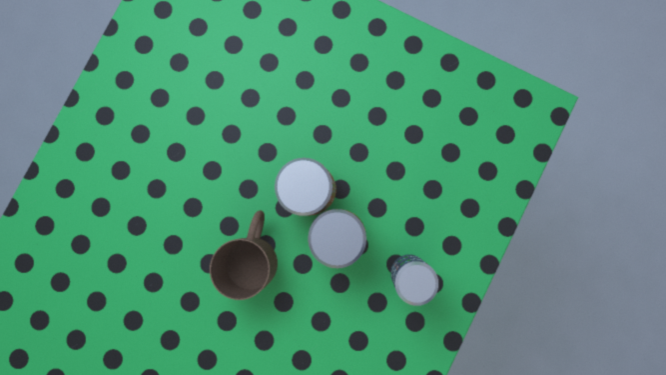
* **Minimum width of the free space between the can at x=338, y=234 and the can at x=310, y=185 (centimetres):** 0.5
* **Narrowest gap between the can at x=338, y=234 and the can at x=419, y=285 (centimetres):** 4.8
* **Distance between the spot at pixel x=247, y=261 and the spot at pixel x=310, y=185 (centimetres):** 17.8
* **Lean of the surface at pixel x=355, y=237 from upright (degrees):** 90
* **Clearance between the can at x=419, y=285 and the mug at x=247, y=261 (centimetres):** 16.0
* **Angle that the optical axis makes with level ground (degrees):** 86
